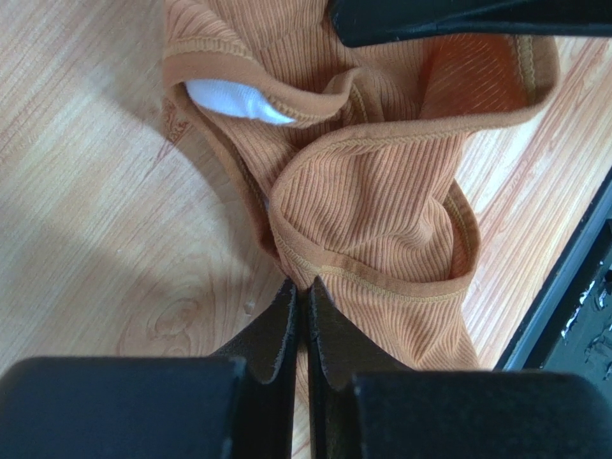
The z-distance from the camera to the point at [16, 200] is 109 millimetres.
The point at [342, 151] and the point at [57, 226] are 86 millimetres apart.
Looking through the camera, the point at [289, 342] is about 90 millimetres away.
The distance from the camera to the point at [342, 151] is 131 millimetres.
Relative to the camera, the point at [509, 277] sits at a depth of 213 millimetres.
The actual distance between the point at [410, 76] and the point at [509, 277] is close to 126 millimetres.
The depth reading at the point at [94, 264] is 121 millimetres.
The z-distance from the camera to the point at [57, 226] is 115 millimetres.
